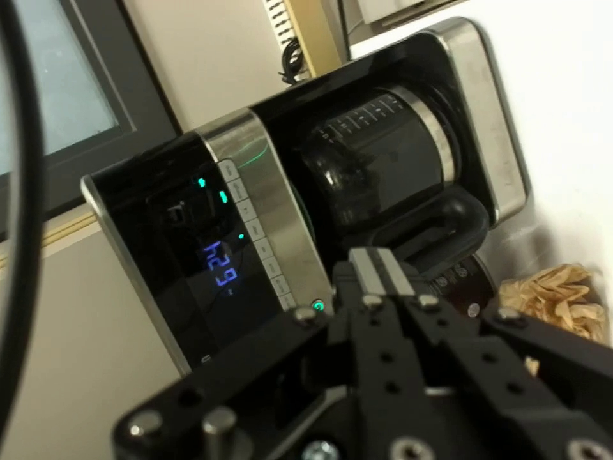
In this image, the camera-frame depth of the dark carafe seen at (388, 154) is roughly 407 millimeters.
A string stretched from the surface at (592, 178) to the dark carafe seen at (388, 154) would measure 156 millimeters.
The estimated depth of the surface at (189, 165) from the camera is 337 millimeters.
